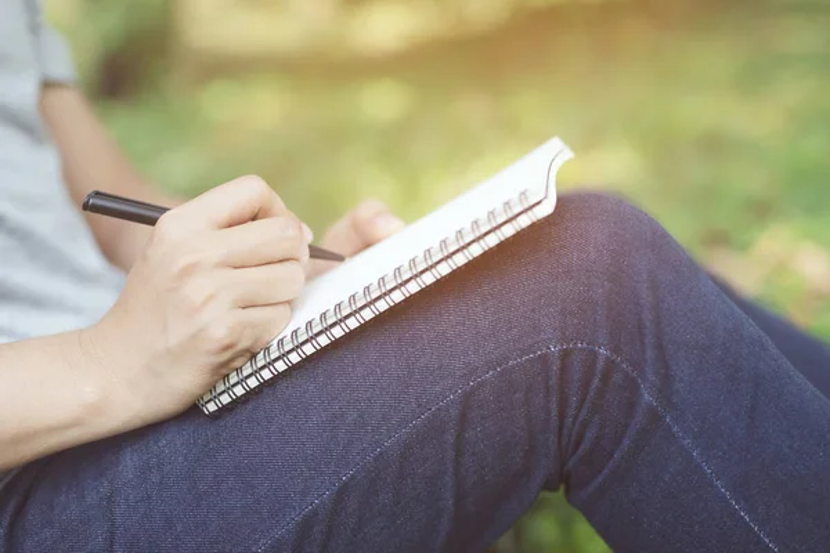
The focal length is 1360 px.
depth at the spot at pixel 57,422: 25 inches
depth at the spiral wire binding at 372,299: 25 inches
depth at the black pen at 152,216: 27 inches
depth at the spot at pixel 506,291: 26 inches
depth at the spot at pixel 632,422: 26 inches
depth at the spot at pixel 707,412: 25 inches
